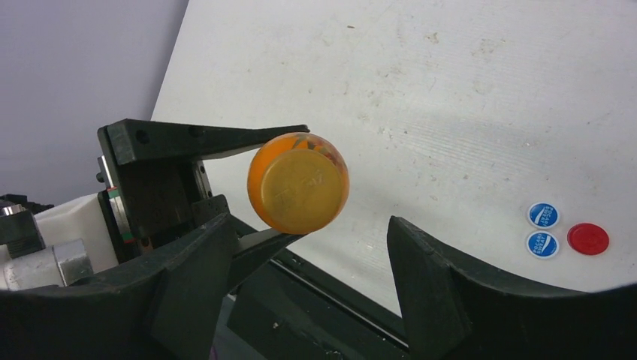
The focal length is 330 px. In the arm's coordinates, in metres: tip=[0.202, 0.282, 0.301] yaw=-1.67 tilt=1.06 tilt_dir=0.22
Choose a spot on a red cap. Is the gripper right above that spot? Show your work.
Red cap: at (589, 240)
Going straight down, the gripper lands at: (429, 215)
Gap right in the image ≈ 0.156 m
Gap up in the image ≈ -0.026 m
Image right, in the arm's axes = (cos(yaw), sin(yaw)) = (cos(-1.67), sin(-1.67)) = (-0.099, -0.995)
Image up, in the arm's axes = (-sin(yaw), cos(yaw)) = (0.995, -0.099)
Move = gap right × image right + gap up × image up = 0.156 × (-0.099, -0.995) + (-0.026) × (0.995, -0.099) = (-0.041, -0.153) m
Goal = tip + move = (0.202, 0.282) + (-0.041, -0.153) = (0.161, 0.129) m
Length of the move = √((-0.041)² + (-0.153)²) = 0.158 m
Lined up (within 0.02 m)? 0.158 ≥ 0.02, so no
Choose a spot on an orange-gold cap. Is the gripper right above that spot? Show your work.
Orange-gold cap: at (297, 175)
Going straight down, the gripper lands at: (429, 215)
Gap right in the image ≈ -0.006 m
Gap up in the image ≈ 0.021 m
Image right, in the arm's axes = (cos(yaw), sin(yaw)) = (cos(-1.67), sin(-1.67)) = (-0.099, -0.995)
Image up, in the arm's axes = (-sin(yaw), cos(yaw)) = (0.995, -0.099)
Move = gap right × image right + gap up × image up = -0.006 × (-0.099, -0.995) + 0.021 × (0.995, -0.099) = (0.021, 0.004) m
Goal = tip + move = (0.202, 0.282) + (0.021, 0.004) = (0.223, 0.286) m
Length of the move = √(0.021² + 0.004²) = 0.021 m
Lined up (within 0.02 m)? 0.021 ≥ 0.02, so no
